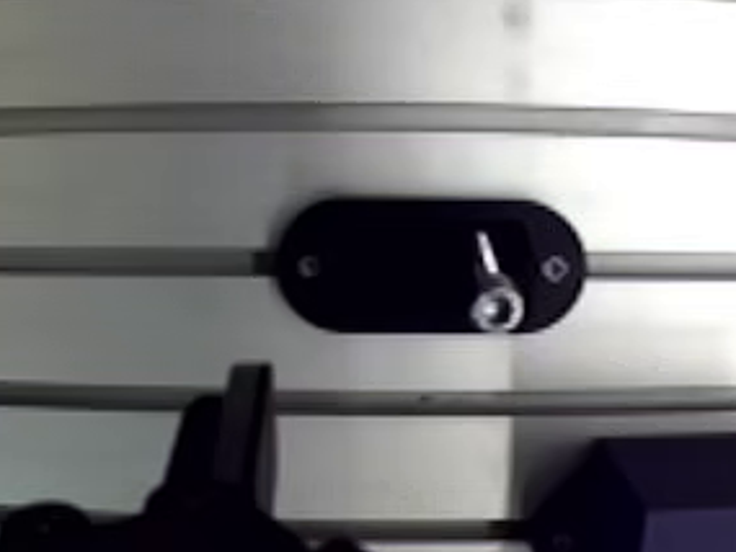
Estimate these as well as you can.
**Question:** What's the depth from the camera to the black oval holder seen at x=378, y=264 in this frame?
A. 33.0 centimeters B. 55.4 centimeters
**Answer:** A. 33.0 centimeters

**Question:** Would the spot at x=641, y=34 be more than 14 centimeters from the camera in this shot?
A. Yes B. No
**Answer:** A. Yes

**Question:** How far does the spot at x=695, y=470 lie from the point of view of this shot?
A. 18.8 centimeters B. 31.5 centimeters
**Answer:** B. 31.5 centimeters

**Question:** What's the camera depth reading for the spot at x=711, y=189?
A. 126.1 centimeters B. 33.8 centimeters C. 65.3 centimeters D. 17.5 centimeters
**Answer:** B. 33.8 centimeters

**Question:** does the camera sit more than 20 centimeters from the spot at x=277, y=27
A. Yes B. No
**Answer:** A. Yes

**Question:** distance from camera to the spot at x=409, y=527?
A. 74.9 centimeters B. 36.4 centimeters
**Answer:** B. 36.4 centimeters

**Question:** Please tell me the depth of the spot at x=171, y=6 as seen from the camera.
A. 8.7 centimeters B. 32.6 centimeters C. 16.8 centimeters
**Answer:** B. 32.6 centimeters

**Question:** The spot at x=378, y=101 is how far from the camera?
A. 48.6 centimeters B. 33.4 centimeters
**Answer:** B. 33.4 centimeters

